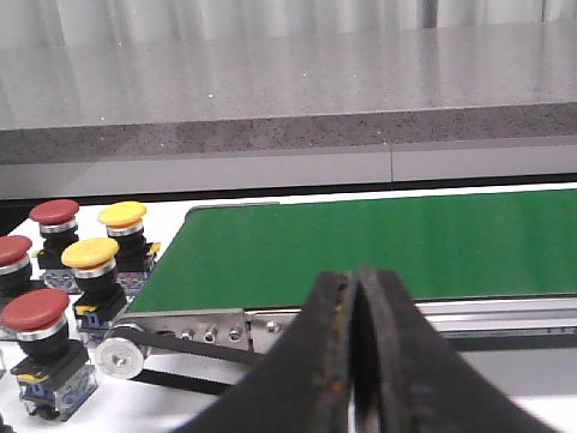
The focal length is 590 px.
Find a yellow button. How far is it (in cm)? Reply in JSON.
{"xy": [86, 254], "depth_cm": 42.0}
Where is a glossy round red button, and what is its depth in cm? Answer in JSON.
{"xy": [55, 212], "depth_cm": 49.2}
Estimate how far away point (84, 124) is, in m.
0.67
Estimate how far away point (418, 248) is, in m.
0.41
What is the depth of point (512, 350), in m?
0.41
